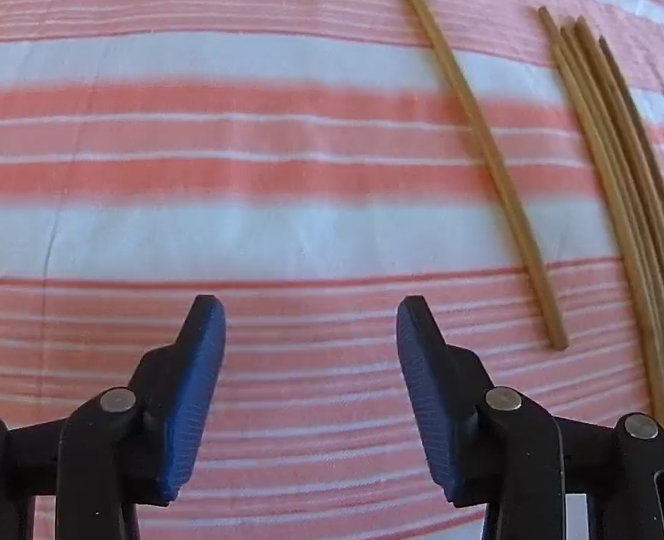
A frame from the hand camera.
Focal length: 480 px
more distant: the spot at pixel (489,13) or the spot at pixel (544,301) = the spot at pixel (489,13)
the spot at pixel (209,440) camera distance = 12.4 centimetres
estimated depth of the spot at pixel (263,406) = 13.1 centimetres
more distant: the spot at pixel (588,107) or the spot at pixel (239,176) = the spot at pixel (588,107)
viewer distance to the spot at pixel (122,329) = 12.9 centimetres
